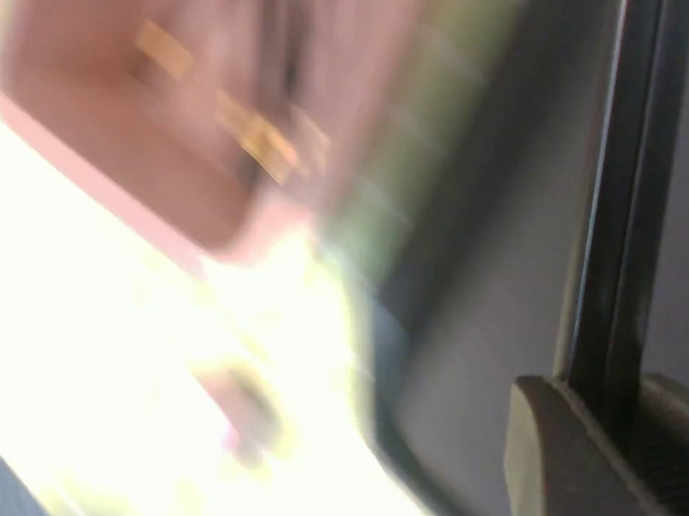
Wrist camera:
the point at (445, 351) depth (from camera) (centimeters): 31.2
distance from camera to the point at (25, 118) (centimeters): 36.9
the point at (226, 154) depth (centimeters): 38.2
